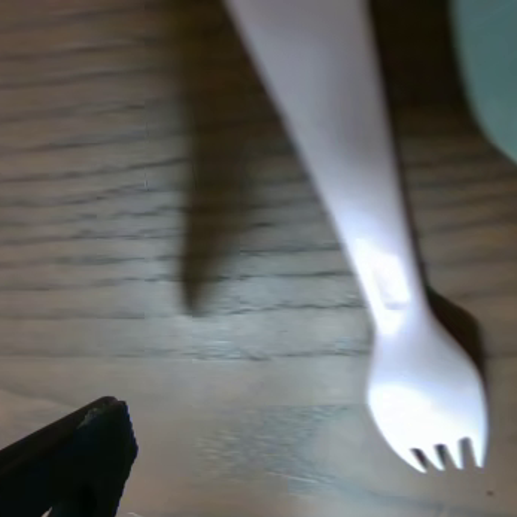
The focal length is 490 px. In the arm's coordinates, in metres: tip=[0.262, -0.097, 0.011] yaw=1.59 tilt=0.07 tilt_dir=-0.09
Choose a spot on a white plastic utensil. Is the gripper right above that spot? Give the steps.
White plastic utensil: pixel (307, 36)
Spot straight below the gripper: (331, 356)
Error right in the picture ~ -0.005 m
Error up in the picture ~ 0.071 m
Picture right, in the arm's axes = (cos(yaw), sin(yaw)) = (cos(1.59), sin(1.59)) = (-0.019, 1.000)
Picture up, in the arm's axes = (-sin(yaw), cos(yaw)) = (-1.000, -0.019)
Move = error right * picture right + error up * picture up = -0.005 * (-0.019, 1.000) + 0.071 * (-1.000, -0.019) = (-0.071, -0.006) m
Goal = tip + move = (0.262, -0.097) + (-0.071, -0.006) = (0.191, -0.103) m
Length of the move = sqrt((-0.071)**2 + (-0.006)**2) = 0.071 m
Lined up (within 0.02 m)? 0.071 >= 0.02, so no
